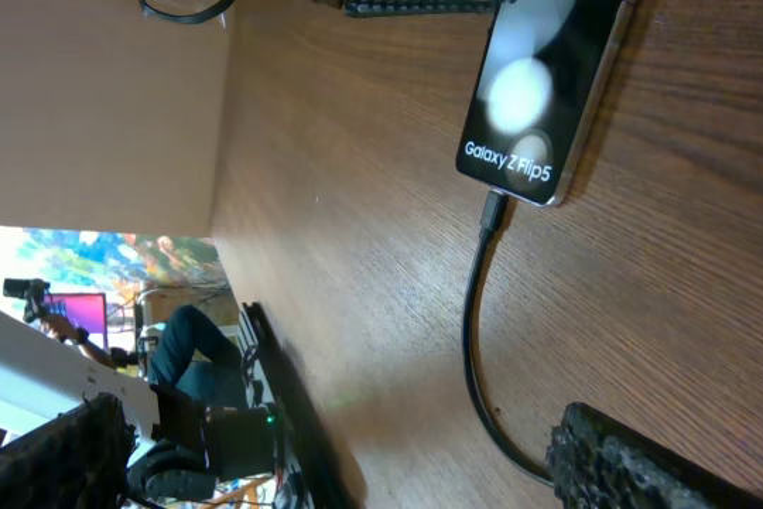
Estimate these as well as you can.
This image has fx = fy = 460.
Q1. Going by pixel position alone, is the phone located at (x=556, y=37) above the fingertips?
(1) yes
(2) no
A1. (1)

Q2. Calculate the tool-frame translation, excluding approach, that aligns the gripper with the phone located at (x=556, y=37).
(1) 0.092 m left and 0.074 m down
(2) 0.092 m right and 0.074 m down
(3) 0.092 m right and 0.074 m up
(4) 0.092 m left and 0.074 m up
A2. (3)

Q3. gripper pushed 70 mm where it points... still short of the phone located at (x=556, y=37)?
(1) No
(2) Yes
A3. (2)

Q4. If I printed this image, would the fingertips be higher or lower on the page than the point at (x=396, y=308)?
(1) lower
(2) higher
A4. (1)

